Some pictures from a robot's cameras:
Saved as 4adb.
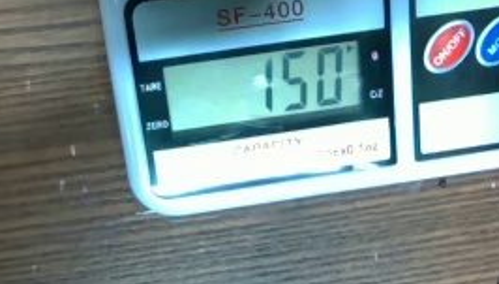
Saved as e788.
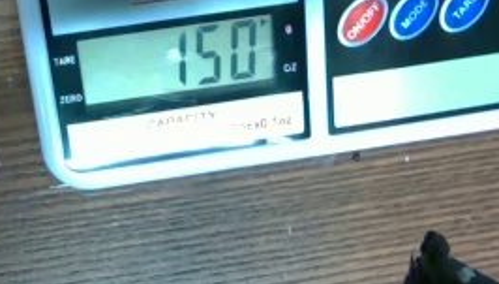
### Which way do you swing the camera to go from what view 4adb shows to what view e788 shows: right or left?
right

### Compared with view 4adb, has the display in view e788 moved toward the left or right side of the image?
left

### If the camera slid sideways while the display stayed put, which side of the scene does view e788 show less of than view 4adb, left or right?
left

